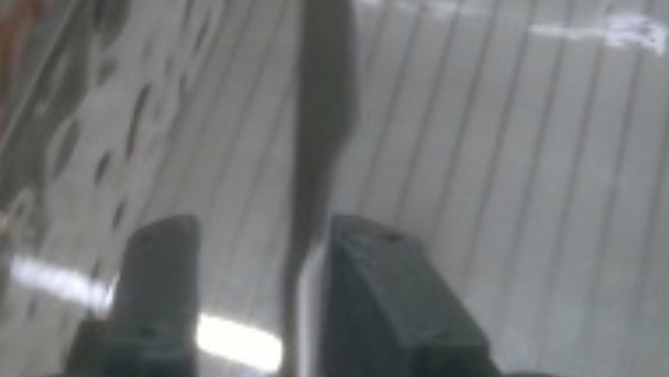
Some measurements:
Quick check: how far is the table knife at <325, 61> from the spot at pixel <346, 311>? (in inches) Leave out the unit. 6.0
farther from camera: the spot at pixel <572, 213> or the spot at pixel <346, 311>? spot at pixel <572, 213>
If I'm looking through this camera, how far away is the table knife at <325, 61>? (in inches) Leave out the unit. 9.3
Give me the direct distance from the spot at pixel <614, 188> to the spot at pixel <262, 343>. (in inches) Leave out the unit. 4.0
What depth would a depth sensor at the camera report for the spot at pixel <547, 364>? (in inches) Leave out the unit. 7.9
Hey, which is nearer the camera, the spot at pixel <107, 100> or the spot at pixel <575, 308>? spot at pixel <107, 100>
